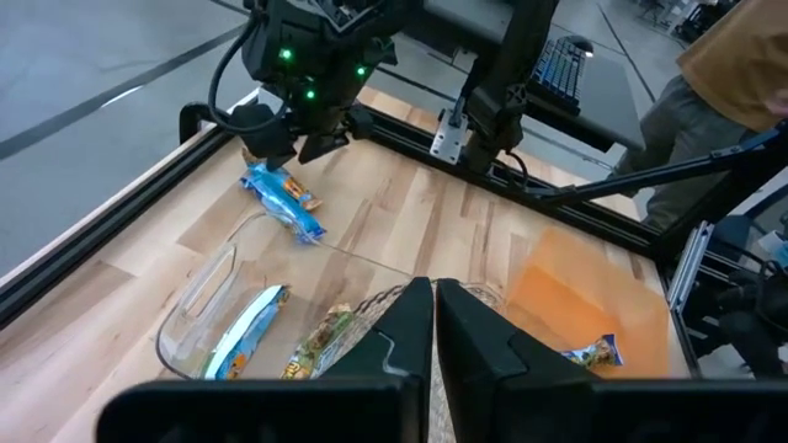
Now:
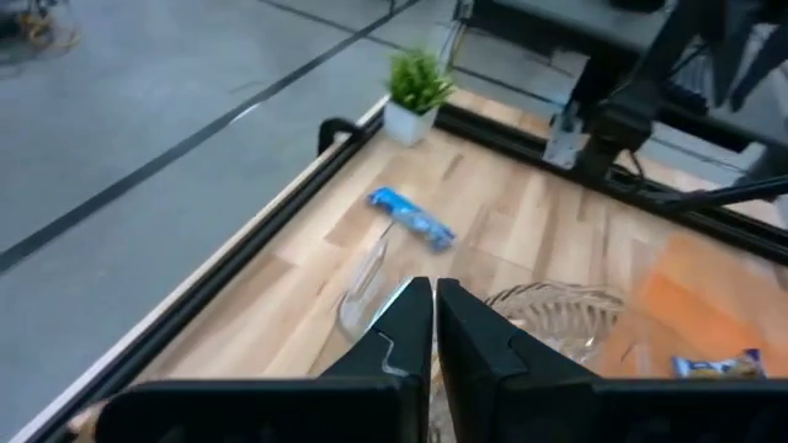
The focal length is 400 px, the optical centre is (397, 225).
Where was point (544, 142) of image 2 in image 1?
[432, 137]
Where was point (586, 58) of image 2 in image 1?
[475, 57]
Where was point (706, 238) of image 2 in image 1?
[576, 230]
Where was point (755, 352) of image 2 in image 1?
[610, 337]
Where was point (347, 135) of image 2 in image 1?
[214, 124]
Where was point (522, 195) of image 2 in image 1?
[407, 190]
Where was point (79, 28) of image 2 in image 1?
out of view
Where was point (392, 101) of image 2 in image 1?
[265, 90]
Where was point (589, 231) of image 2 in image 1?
[470, 227]
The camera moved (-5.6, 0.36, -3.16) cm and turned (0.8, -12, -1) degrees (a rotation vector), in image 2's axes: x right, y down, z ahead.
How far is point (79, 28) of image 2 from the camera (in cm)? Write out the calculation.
Match in image 1: out of view, so can't triangulate
Depth by eye ≈ 240.3 cm
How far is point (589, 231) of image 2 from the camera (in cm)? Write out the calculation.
Match in image 1: (470, 227)
Lens distortion: small
With the camera's turn undone = (470, 227) rotated by (-0.8, 12, 1) degrees = (561, 235)
Disparity in x = 561 − 589 = -28 px
Pixels from centre = 561 − 397 = 164 px
Depth = (focal length × move right − pixels from centre × move ahead) / disparity = (400 × (-5.6) − 164 × (-3.16)) / (-28) = (-2240 − (-518.24)) / (-28) = -1721.76 / (-28) = 61.5 cm
